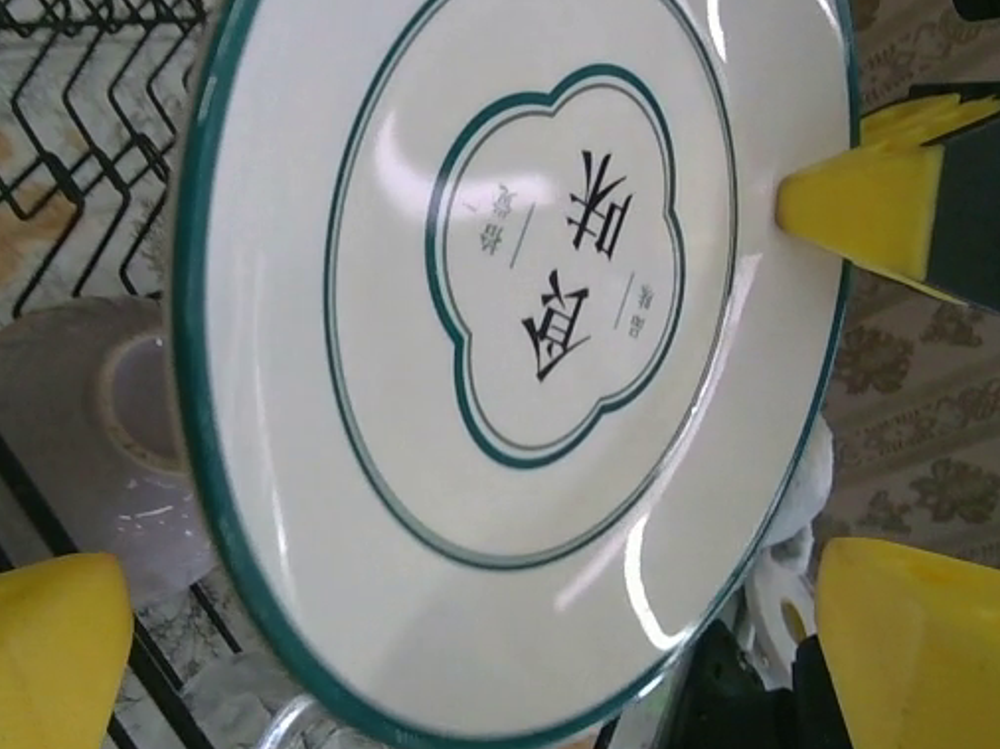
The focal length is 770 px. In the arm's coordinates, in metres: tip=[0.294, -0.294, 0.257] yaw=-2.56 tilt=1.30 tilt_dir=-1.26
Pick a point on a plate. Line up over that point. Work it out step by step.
Plate: pixel (500, 331)
Spot straight below the gripper: (329, 644)
Offset right in the image ~ 0.022 m
Offset up in the image ~ 0.060 m
Image right, in the arm's axes = (cos(yaw), sin(yaw)) = (cos(-2.56), sin(-2.56)) = (-0.836, -0.549)
Image up, in the arm's axes = (-sin(yaw), cos(yaw)) = (0.549, -0.836)
Move = offset right * image right + offset up * image up = 0.022 * (-0.836, -0.549) + 0.060 * (0.549, -0.836) = (0.015, -0.062) m
Goal = tip + move = (0.294, -0.294) + (0.015, -0.062) = (0.309, -0.356) m
Length of the move = sqrt(0.015**2 + (-0.062)**2) = 0.064 m
Lined up already (within 0.02 m)? 0.064 >= 0.02, so no
